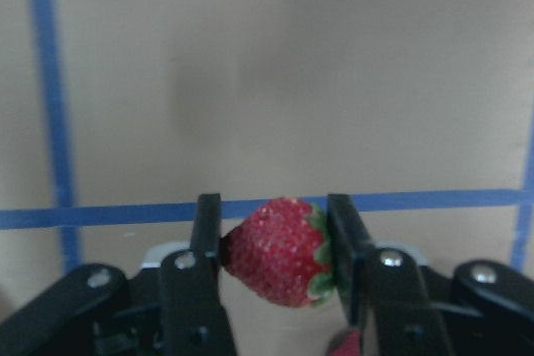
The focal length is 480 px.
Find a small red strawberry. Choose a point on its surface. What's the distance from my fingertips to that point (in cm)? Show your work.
Where the fingertips would meet: pixel (275, 226), depth ≈ 15.9 cm
Small red strawberry: pixel (280, 250), depth ≈ 13.4 cm
Ahead = object depth - fingertip depth = 13.4 - 15.9 = -2.5 cm
Right of the fingertips ≈ 0.0 cm
Down from the fingertips ≈ 0.1 cm
Distance = √(ahead² + right² + down²) = √((-2.5)² + 0.0² + 0.1²) = 2.5 cm
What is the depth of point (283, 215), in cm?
14.0
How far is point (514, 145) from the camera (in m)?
0.244
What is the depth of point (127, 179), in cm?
21.5
